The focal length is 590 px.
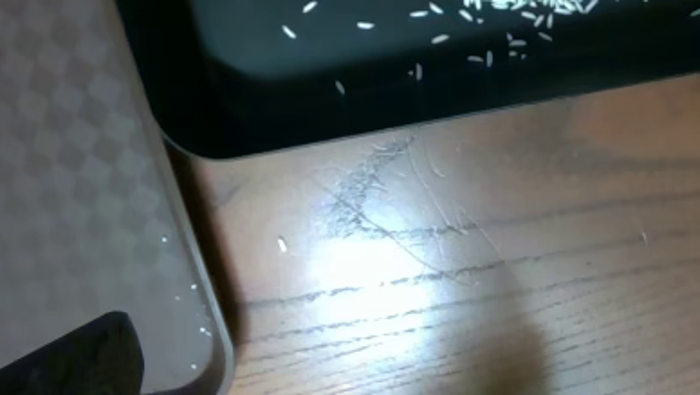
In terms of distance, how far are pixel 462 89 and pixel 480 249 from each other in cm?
7.9

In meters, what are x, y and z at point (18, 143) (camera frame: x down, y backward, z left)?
(-0.026, -0.284, 0.150)

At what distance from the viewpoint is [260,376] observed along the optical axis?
0.32 metres

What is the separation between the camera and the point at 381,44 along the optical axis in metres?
0.24

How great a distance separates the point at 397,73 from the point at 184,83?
0.288ft

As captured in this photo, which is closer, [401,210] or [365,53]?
[365,53]

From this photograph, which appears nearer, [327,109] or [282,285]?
[327,109]

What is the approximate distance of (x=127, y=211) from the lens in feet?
0.95

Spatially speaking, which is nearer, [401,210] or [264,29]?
[264,29]

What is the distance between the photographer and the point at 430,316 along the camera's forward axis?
288 millimetres

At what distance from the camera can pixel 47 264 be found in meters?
0.31

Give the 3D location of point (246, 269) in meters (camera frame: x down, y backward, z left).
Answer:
(0.034, -0.294, 0.049)

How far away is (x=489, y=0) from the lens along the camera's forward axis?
0.746 feet

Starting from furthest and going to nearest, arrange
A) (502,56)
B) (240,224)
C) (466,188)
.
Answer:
(240,224) > (466,188) > (502,56)

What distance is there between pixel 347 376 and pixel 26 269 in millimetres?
167

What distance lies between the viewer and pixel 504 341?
0.944ft

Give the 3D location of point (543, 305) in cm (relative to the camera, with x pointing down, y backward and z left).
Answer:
(5.2, -27.7, -9.4)

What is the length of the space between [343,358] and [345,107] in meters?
0.13

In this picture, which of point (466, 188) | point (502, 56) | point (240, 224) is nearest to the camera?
point (502, 56)

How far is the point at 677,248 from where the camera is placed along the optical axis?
25.7 centimetres

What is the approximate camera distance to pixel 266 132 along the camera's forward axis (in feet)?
0.81

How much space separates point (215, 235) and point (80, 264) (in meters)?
0.07

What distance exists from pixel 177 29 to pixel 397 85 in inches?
3.67
